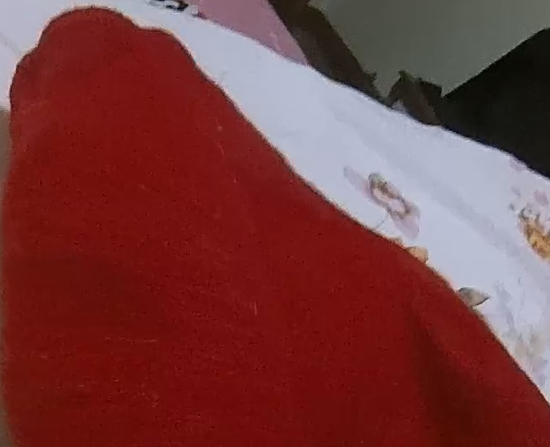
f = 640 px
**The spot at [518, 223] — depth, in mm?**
528 mm.

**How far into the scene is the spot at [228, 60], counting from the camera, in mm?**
406 mm.

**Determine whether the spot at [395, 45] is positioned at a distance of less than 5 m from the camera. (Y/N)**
Y.

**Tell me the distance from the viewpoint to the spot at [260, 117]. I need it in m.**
0.37 m.

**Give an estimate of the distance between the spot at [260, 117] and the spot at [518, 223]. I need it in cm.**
28 cm.

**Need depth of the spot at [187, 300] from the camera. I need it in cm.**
14 cm.

